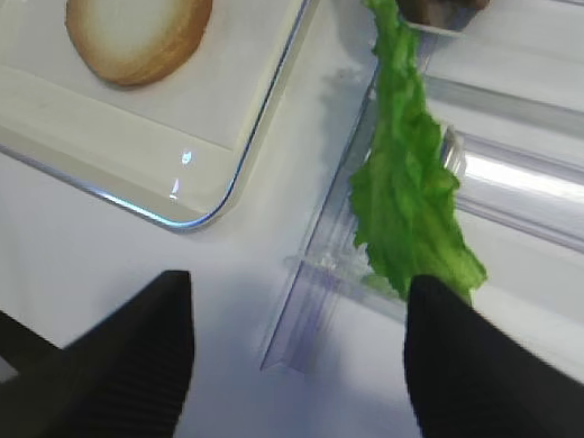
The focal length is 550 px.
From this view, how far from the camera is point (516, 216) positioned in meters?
0.246

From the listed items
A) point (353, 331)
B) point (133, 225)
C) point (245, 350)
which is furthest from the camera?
point (133, 225)

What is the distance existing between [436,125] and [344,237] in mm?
119

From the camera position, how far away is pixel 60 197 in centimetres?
34.8

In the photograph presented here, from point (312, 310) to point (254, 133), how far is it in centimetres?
9.5

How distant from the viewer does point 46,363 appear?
8.1 cm

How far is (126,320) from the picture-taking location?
0.095 metres

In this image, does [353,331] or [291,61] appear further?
[291,61]

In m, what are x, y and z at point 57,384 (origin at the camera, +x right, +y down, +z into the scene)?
(-0.031, 0.022, 0.075)

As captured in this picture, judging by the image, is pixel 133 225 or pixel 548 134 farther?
pixel 133 225

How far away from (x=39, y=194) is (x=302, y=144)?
17.9 centimetres

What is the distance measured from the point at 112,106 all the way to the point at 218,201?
99 mm

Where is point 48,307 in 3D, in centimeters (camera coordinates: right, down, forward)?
(-14.6, 5.3, 34.0)

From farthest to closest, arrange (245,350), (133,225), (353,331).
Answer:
(133,225) → (245,350) → (353,331)

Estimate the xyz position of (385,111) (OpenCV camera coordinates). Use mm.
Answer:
(33, -37, 187)

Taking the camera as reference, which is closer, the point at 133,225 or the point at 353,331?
the point at 353,331

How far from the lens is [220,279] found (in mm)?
299

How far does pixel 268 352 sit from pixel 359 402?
2.03 inches

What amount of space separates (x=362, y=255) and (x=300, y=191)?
0.048 metres

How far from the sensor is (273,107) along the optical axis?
29.6 centimetres

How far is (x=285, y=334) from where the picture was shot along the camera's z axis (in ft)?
0.921

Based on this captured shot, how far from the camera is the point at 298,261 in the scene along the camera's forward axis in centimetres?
28.3

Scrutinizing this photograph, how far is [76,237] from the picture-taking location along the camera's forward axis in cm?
33.9
